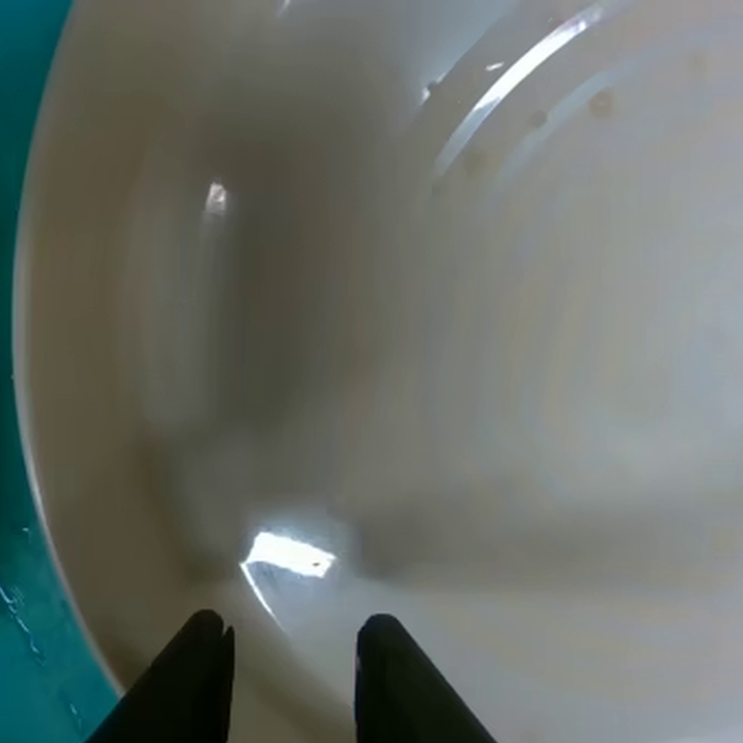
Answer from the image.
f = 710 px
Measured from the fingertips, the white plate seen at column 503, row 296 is 5.6 cm away.
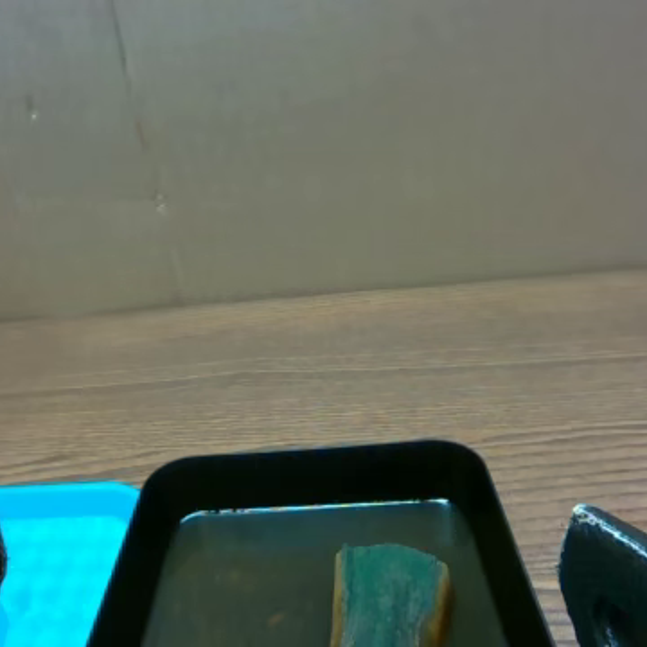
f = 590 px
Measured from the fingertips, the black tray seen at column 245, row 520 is 26.3 cm away.
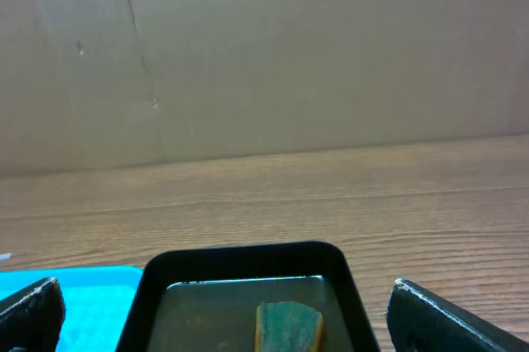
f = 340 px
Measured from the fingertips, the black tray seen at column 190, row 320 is 24.0 cm away.
